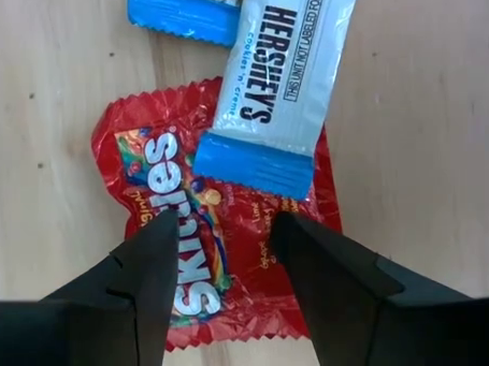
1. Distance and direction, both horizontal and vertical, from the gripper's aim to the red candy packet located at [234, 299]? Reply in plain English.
It needs 0.2 centimeters left and 2.1 centimeters down.
